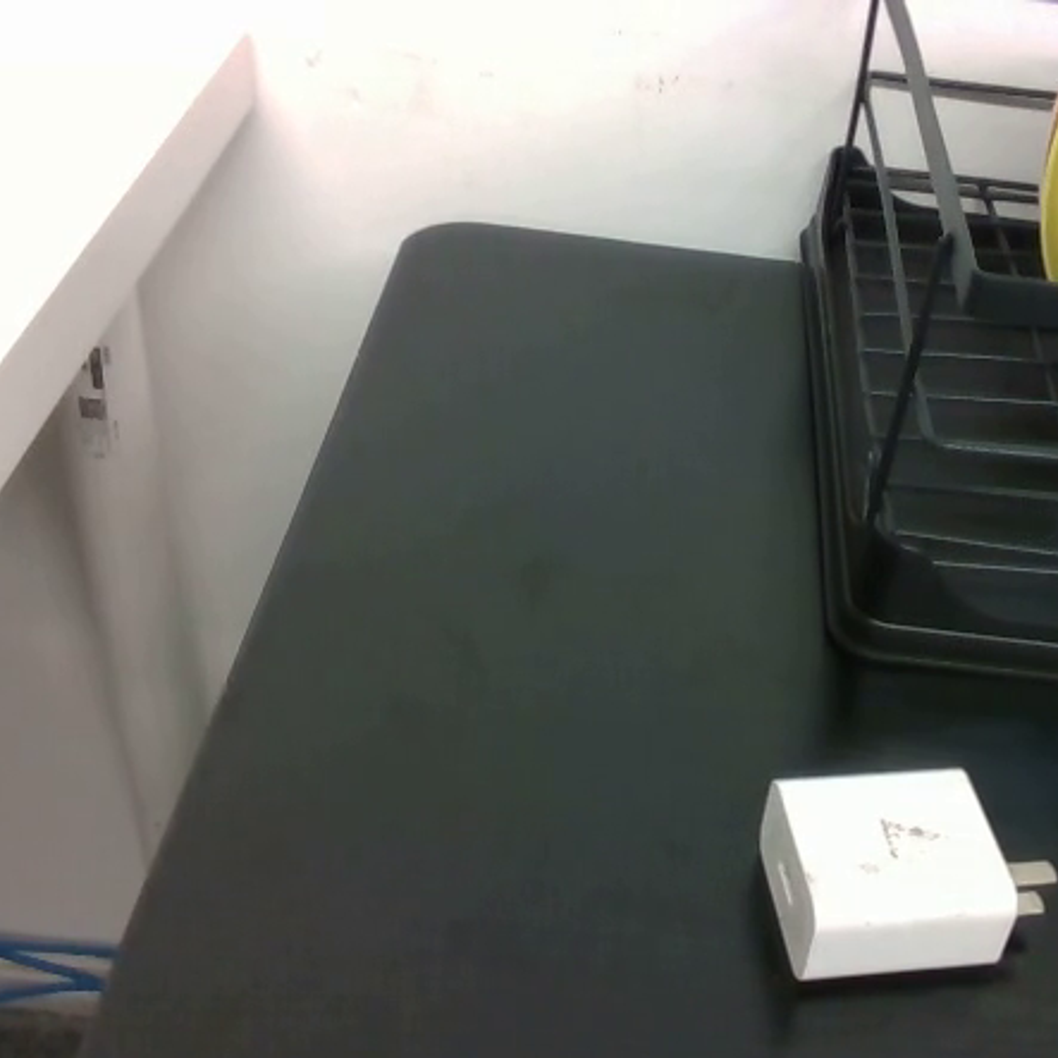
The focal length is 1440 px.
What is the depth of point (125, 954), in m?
0.349
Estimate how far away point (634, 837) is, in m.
0.395
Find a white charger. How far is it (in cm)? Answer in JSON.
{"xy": [889, 877], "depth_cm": 35.7}
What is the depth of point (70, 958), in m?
0.998
